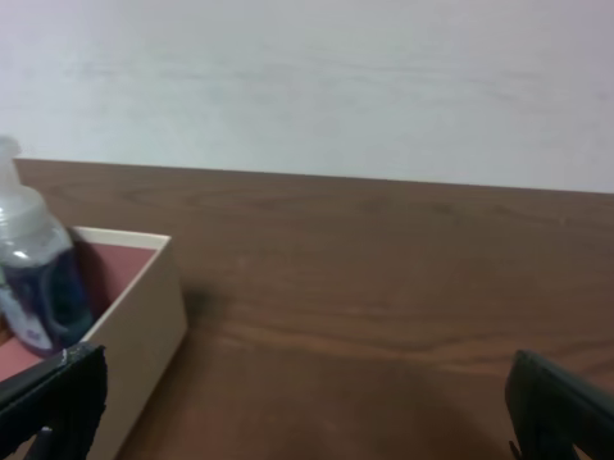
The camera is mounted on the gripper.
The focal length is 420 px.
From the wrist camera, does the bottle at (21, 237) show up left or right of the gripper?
left
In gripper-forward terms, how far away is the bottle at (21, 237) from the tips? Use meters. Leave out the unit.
0.166
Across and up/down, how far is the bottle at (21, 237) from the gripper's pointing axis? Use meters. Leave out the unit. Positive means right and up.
[-0.181, -0.044]
